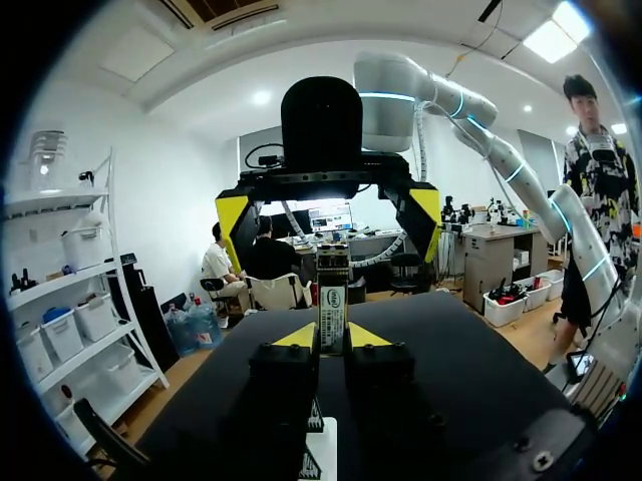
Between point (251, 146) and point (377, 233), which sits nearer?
point (377, 233)

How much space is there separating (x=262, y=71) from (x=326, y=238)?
6.830 feet

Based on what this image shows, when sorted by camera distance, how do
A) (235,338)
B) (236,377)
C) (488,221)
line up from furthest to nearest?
(488,221), (235,338), (236,377)

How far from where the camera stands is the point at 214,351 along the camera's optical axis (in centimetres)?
43.3

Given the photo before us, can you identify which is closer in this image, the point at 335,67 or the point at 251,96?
the point at 335,67

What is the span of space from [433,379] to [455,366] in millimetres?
54

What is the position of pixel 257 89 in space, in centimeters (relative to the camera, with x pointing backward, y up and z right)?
(-174.1, 169.8, -80.3)

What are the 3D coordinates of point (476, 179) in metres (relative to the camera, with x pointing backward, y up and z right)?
(-2.612, 1.020, 2.283)

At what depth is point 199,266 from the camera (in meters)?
2.372

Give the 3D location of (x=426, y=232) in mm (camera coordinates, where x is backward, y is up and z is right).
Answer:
(-92, 6, 45)

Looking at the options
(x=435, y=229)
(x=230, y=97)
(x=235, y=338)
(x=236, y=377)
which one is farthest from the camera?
(x=230, y=97)

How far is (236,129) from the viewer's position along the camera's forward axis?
8.597ft

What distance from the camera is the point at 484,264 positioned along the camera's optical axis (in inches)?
59.23

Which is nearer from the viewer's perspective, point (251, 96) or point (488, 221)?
point (251, 96)

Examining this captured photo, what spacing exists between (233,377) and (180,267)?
2.296 m

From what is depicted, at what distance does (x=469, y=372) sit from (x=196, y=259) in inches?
112.80

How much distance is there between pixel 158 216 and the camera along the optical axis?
1.721 meters

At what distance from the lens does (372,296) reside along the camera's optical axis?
2.531 metres

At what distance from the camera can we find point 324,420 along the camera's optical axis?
0.764 ft

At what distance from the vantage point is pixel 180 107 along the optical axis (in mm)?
1518

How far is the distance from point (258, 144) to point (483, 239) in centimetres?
327.1

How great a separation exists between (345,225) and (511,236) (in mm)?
2064

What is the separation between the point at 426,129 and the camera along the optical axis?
2.653m
